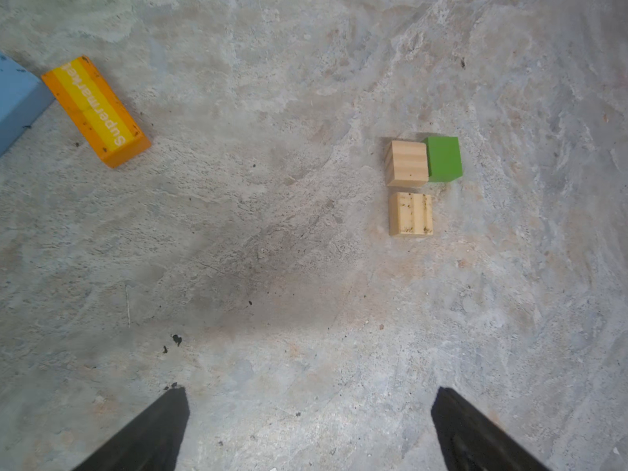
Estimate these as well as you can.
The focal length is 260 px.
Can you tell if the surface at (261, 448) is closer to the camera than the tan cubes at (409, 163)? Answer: Yes
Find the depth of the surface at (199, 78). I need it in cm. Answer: Roughly 19.6 cm from the viewpoint.
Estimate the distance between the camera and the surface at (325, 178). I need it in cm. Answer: It's about 20.6 cm away.
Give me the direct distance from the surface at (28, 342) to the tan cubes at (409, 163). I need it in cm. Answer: About 27.0 cm, straight-line.
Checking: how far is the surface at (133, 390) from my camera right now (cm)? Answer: Looks like 15.4 cm.
